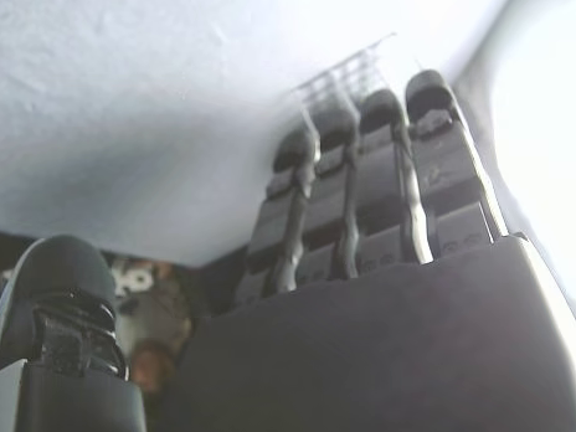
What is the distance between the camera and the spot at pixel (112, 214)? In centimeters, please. I'd say 49.9 cm.
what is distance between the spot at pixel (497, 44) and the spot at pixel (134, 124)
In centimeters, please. Somewhere around 48.8 cm.
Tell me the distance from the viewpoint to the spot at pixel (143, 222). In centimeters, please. Roughly 57.6 cm from the viewpoint.
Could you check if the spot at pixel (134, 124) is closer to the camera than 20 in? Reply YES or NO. YES.
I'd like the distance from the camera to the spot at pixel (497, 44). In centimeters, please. I'd estimate 55.2 cm.
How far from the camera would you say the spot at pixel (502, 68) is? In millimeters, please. The depth is 573 mm.
